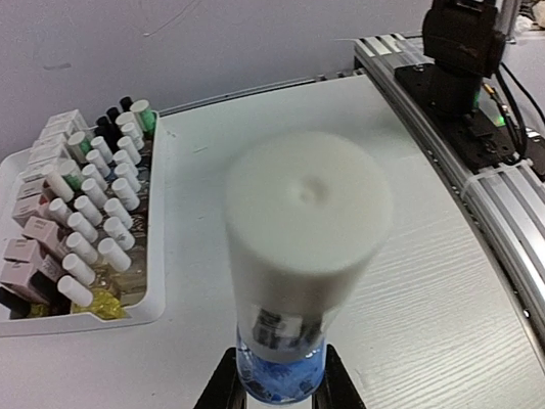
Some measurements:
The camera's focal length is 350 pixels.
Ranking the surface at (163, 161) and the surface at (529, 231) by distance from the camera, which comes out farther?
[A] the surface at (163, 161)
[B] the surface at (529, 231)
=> [A] the surface at (163, 161)
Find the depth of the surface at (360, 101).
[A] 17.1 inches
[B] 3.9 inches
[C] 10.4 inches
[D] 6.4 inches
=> [A] 17.1 inches
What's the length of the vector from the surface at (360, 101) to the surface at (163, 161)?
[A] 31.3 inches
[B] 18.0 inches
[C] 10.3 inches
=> [C] 10.3 inches
